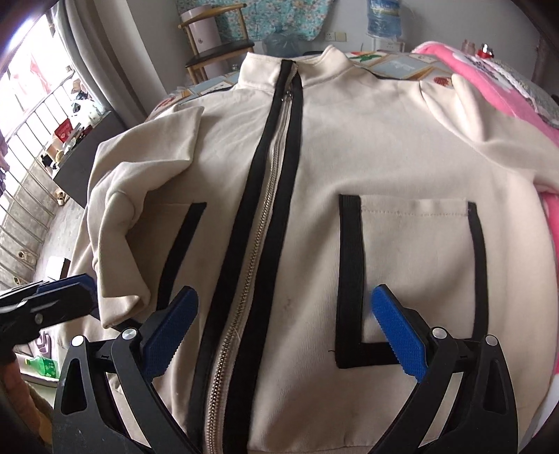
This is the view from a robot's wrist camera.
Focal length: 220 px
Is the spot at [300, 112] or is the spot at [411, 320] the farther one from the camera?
the spot at [300, 112]
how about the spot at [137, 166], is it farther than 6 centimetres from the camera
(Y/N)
Y
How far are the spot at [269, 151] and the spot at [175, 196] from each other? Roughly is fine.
9 centimetres
